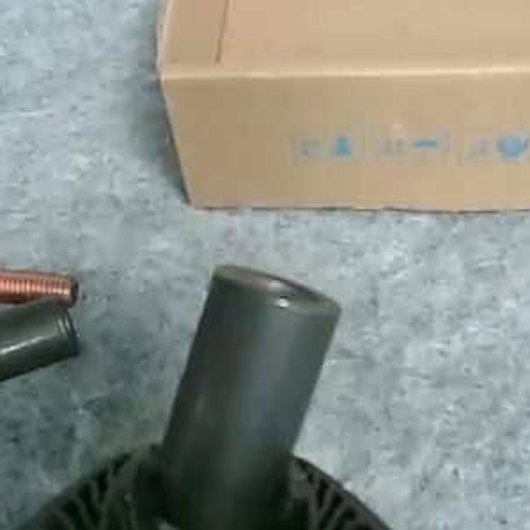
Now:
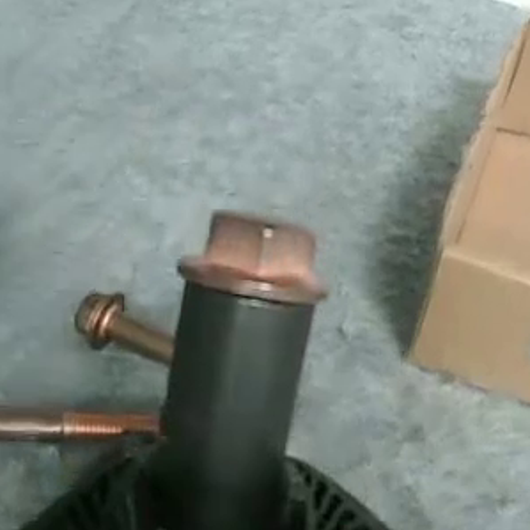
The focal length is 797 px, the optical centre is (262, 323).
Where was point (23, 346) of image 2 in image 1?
out of view
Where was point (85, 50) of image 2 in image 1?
out of view
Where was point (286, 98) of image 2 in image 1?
out of view
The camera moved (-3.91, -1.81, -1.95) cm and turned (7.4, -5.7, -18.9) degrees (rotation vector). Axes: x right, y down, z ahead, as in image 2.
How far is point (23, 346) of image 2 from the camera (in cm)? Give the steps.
Same point in image 1: out of view, so can't triangulate
Estimated depth ≈ 27.2 cm
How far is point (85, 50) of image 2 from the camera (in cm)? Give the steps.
Same point in image 1: out of view, so can't triangulate
Estimated depth ≈ 41.7 cm
